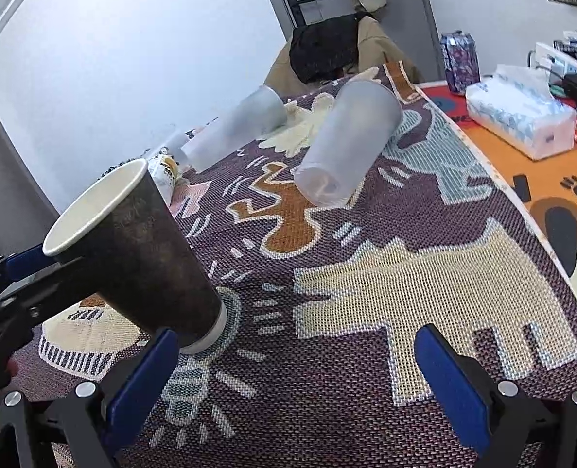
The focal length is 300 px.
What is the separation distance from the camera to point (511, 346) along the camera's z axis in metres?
0.132

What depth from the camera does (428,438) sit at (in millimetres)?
118

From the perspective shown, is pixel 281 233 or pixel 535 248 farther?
pixel 281 233

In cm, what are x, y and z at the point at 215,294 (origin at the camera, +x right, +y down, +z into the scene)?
(-5.7, 4.7, 22.4)

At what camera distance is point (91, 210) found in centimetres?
18.8

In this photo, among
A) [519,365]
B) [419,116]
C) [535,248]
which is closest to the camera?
[519,365]

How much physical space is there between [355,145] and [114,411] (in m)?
0.283

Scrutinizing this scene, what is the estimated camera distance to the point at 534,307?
0.138 metres

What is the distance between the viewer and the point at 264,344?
0.204 metres

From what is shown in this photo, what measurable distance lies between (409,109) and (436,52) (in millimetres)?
1545

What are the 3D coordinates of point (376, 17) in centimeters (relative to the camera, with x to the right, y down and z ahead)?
(50.3, -126.4, 133.9)

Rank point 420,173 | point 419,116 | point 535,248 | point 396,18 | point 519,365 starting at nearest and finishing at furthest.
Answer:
point 519,365, point 535,248, point 420,173, point 419,116, point 396,18

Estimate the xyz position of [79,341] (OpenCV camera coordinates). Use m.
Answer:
(-0.250, 0.125, 0.274)

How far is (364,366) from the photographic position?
0.550ft

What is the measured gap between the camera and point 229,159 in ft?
1.635

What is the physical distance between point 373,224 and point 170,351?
20.3 centimetres

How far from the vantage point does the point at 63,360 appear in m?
0.261

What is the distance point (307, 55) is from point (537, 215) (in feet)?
3.230

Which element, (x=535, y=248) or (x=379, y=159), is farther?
(x=379, y=159)

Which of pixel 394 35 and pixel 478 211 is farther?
pixel 394 35

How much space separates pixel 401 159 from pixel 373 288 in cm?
18.6

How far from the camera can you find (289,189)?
0.349 metres

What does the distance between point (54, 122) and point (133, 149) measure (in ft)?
2.879
